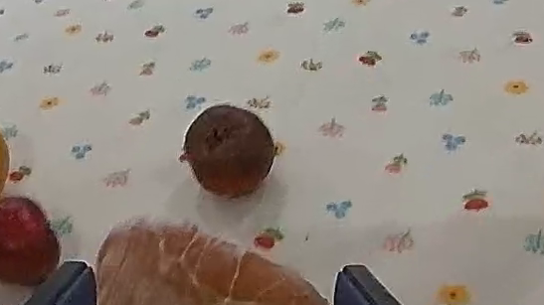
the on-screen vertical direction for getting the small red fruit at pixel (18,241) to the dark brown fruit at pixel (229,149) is up
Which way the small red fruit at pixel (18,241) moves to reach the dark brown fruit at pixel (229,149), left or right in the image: right.
